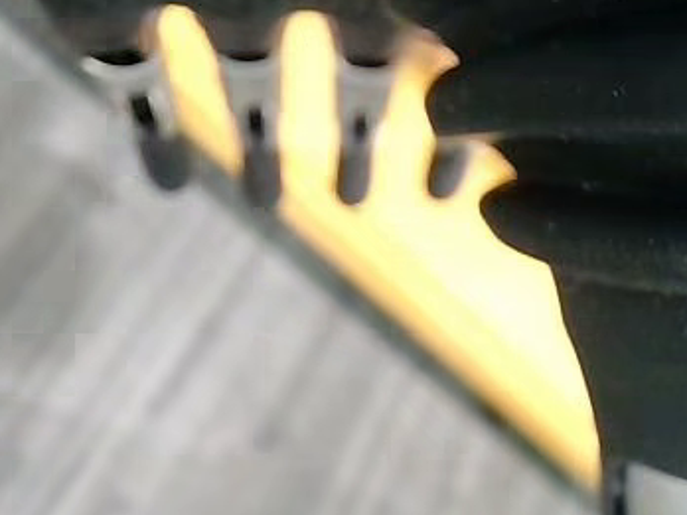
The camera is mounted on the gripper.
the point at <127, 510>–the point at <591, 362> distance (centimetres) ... 56.5
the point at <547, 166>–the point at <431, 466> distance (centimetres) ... 73.1
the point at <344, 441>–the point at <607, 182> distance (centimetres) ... 65.2
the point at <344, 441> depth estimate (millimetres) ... 683
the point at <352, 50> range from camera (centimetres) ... 12.4
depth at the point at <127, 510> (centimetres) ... 53.7
